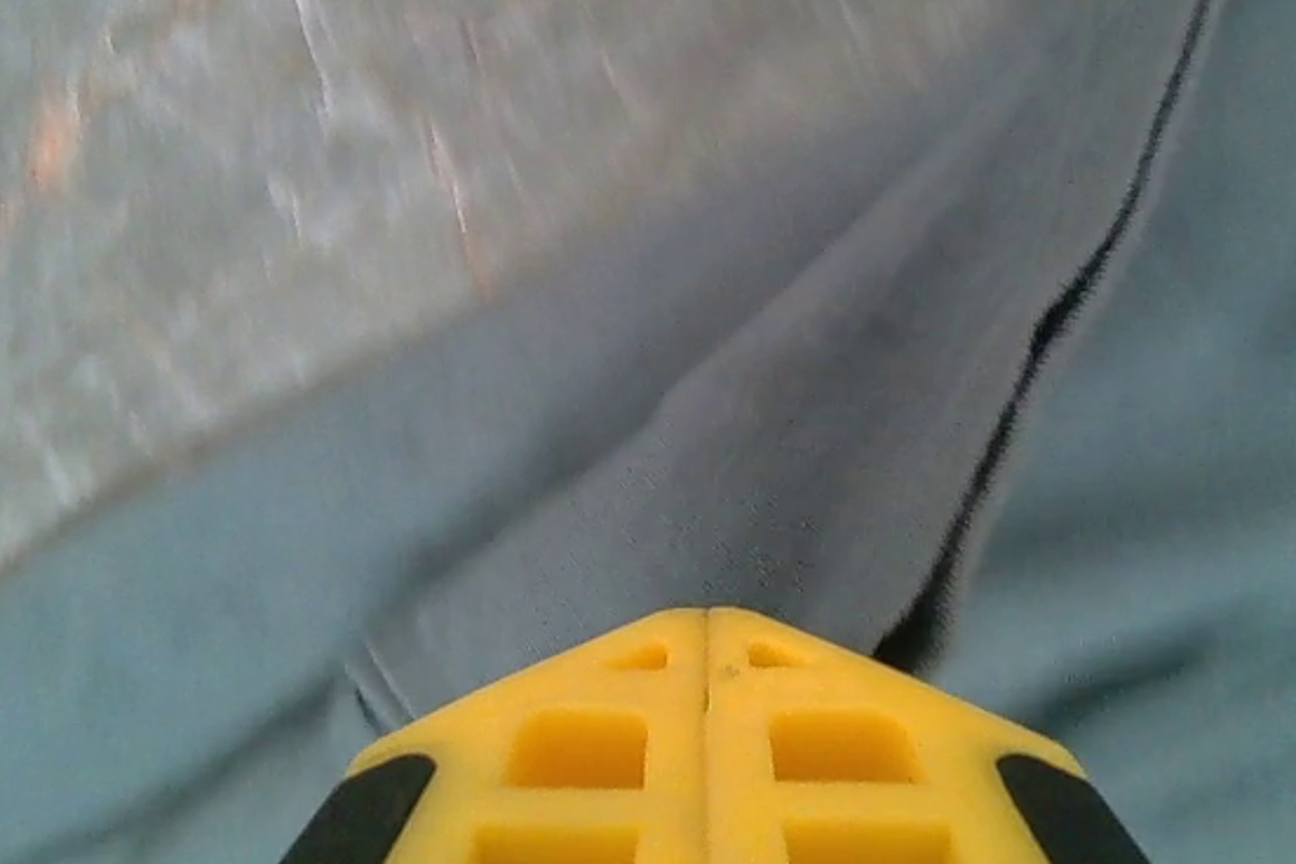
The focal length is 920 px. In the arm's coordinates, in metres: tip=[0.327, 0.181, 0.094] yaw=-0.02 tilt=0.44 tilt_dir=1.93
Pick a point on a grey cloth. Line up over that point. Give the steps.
Grey cloth: pixel (757, 405)
Where the gripper would land: (781, 489)
Gap right in the picture ≈ -0.005 m
Gap up in the picture ≈ 0.015 m
Picture right, in the arm's axes = (cos(yaw), sin(yaw)) = (cos(-0.02), sin(-0.02)) = (1.000, -0.020)
Picture up, in the arm's axes = (-sin(yaw), cos(yaw)) = (0.020, 1.000)
Move = gap right * picture right + gap up * picture up = -0.005 * (1.000, -0.020) + 0.015 * (0.020, 1.000) = (-0.005, 0.015) m
Target = tip + move = (0.327, 0.181) + (-0.005, 0.015) = (0.322, 0.196) m
Length of the move = sqrt((-0.005)^2 + 0.015^2) = 0.016 m
Lined up before the move (within 0.02 m)? 0.016 < 0.02, so yes
